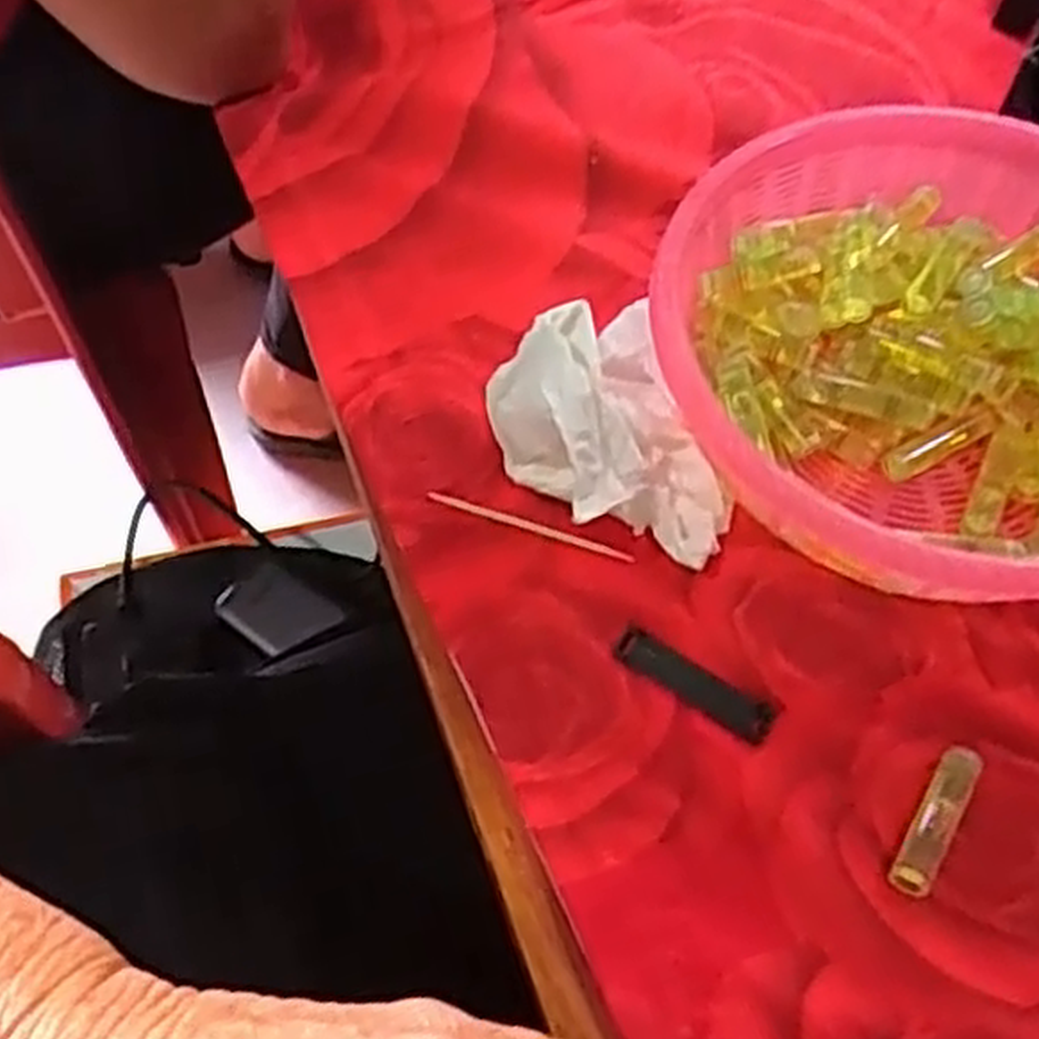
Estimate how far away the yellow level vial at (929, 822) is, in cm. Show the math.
Opposite edges: (968, 748), (903, 894)
Real size: about 4.1 cm
Apparent size = sqrt((968 - 903)^2 + (894 - 748)^2) = 160 px
Focal length: about 1150 px
Depth = focal length * real size / apparent size = 1150 * 4.1 / 160 = 29.5 cm
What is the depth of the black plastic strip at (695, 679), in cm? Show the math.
Opposite edges: (616, 642), (770, 730)
Real size: about 5.0 cm
Apparent size = sqrt((770 - 616)^2 + (730 - 642)^2) = 177 px
Depth = focal length * real size / apparent size = 1150 * 5.0 / 177 = 32.5 cm
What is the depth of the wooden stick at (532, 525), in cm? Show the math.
Opposite edges: (427, 495), (635, 560)
Real size: about 6.5 cm
Apparent size = sqrt((635 - 427)^2 + (560 - 495)^2) = 218 px
Depth = focal length * real size / apparent size = 1150 * 6.5 / 218 = 34.3 cm
